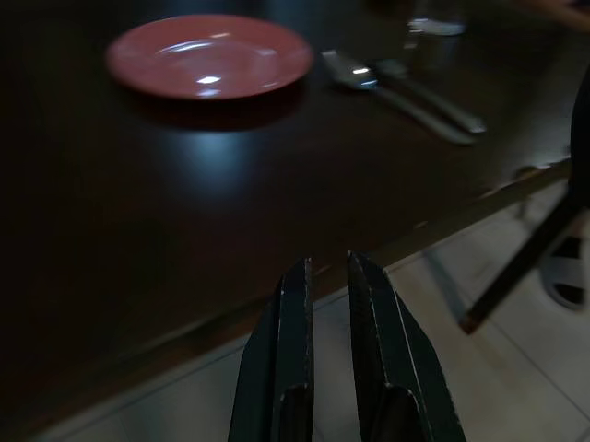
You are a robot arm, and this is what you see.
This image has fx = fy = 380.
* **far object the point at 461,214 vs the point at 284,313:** point at 461,214
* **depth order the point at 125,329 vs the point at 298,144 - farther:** point at 298,144
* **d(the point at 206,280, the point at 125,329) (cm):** 4.9
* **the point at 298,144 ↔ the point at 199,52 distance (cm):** 18.9
